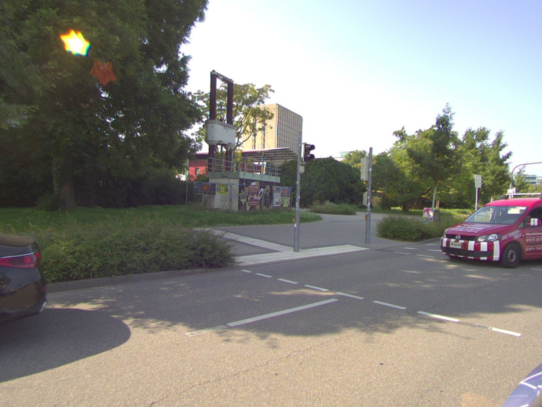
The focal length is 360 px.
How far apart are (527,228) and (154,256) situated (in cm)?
920

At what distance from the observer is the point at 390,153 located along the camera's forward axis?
3940cm

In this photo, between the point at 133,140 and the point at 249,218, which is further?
the point at 249,218

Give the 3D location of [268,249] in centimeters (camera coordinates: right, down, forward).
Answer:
(-10, 134, 1078)

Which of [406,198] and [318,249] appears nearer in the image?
[318,249]

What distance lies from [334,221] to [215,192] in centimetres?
727

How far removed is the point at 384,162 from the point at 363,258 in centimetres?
2927

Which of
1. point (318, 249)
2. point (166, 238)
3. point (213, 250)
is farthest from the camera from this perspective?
point (318, 249)

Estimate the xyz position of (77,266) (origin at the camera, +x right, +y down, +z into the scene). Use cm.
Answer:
(-331, 104, 590)

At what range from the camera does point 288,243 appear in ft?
39.7

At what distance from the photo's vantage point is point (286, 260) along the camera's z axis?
9.33 m

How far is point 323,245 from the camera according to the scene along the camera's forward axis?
1205cm

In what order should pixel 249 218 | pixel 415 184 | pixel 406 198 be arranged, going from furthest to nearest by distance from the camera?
pixel 406 198 > pixel 415 184 > pixel 249 218

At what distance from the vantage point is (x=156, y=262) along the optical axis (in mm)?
7047

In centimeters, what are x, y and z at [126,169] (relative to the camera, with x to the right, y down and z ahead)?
(-574, -129, 1379)

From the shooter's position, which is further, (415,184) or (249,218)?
(415,184)

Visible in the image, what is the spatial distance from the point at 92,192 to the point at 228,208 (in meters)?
8.18

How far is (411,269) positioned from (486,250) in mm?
2322

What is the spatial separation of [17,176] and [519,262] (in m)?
24.4

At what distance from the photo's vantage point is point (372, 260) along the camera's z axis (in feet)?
31.9

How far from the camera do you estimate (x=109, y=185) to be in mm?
21201

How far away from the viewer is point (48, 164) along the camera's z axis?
20.7 metres

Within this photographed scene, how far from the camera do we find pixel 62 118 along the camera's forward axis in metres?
10.5
